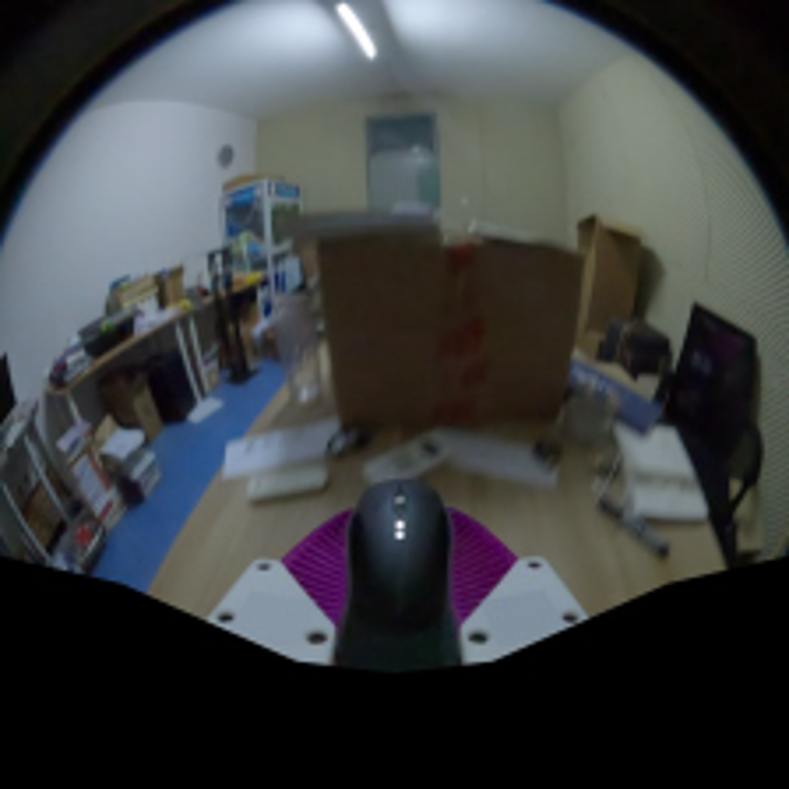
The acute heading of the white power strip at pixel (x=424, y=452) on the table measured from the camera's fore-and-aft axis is 58 deg.
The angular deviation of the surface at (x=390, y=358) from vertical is 0 deg.
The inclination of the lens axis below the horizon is 30 deg.
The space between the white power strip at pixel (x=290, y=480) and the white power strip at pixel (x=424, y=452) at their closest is 2.0 inches.
